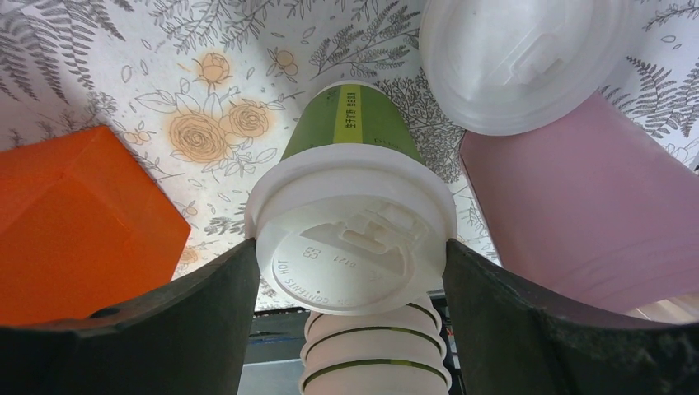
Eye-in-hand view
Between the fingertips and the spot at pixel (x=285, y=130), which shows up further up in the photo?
the spot at pixel (x=285, y=130)
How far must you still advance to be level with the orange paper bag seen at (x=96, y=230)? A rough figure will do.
roughly 4cm
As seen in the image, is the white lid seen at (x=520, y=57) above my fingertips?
yes
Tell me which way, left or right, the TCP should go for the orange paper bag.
left
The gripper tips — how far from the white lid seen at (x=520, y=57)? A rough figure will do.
roughly 13cm
